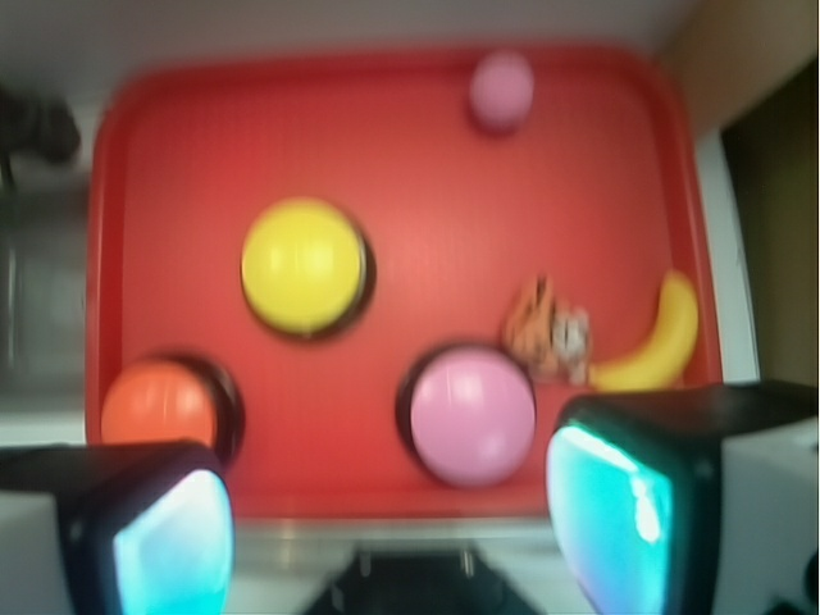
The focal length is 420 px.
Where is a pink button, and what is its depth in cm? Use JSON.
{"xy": [472, 415], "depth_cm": 23.7}
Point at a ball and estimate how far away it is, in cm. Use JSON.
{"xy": [502, 90], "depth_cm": 27.1}
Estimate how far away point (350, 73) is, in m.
0.30
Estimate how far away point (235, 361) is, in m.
0.28
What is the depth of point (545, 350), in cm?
25.2
